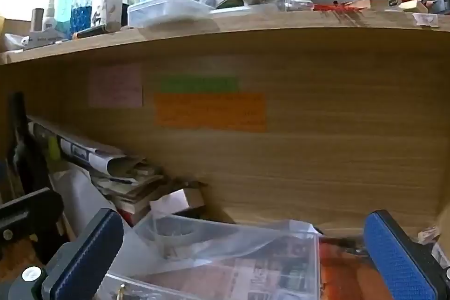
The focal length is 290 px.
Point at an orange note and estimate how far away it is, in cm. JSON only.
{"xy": [241, 111], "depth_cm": 47.9}
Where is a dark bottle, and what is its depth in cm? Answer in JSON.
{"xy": [26, 161], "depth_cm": 35.4}
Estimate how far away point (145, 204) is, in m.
0.469
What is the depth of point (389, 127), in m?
0.416
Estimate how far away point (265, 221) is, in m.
0.503
